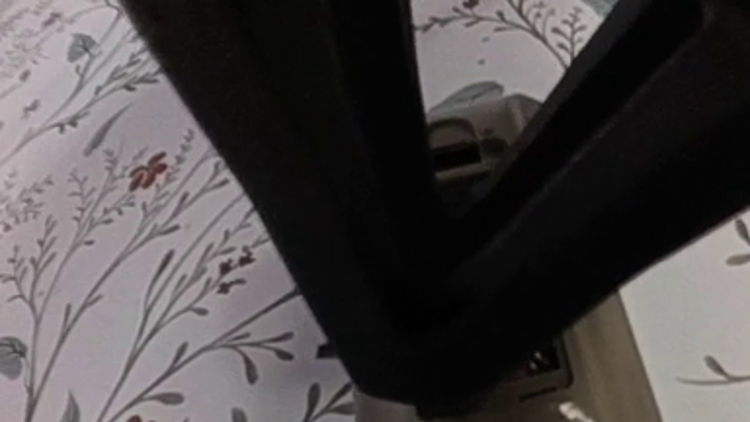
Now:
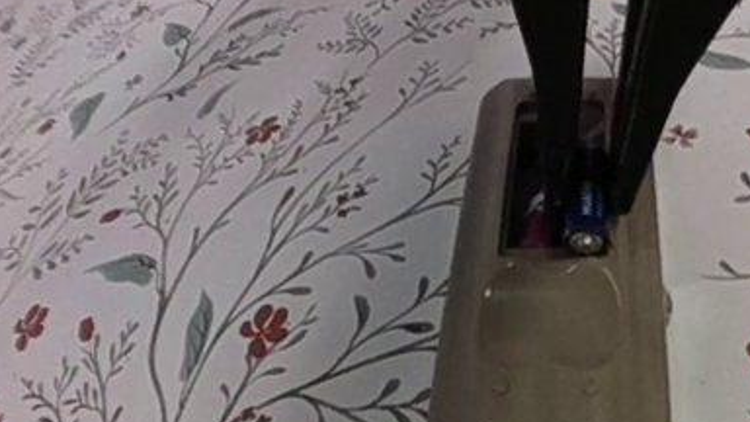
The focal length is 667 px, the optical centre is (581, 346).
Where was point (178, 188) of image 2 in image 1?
[55, 249]
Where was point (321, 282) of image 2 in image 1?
[195, 387]
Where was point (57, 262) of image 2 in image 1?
out of view
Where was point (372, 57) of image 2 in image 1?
hidden
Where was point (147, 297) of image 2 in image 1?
[16, 396]
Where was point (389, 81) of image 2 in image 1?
hidden
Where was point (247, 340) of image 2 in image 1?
out of view
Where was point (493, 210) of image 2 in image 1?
moved
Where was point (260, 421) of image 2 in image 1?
out of view
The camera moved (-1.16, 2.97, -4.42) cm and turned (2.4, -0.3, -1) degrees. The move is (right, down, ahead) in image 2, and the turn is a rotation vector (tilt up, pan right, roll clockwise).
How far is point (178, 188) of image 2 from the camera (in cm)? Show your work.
In image 1: (55, 249)
Lens distortion: too large to triangulate
Estimated depth: about 19.4 cm
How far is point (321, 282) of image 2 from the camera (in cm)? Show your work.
In image 1: (195, 387)
Lens distortion: too large to triangulate
Estimated depth: about 17.0 cm
